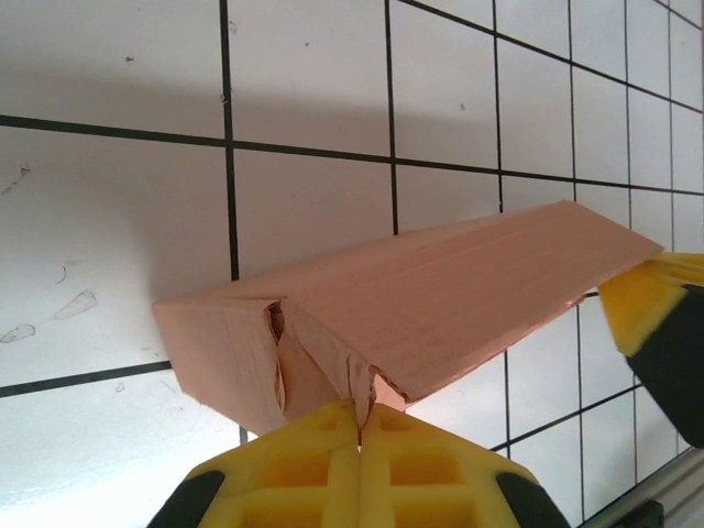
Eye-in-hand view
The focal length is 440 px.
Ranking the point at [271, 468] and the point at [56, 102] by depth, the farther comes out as the point at [56, 102].
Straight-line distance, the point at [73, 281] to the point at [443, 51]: 10.0 inches.
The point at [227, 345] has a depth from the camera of 5.3 inches.
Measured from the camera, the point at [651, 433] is 17.9 inches away.
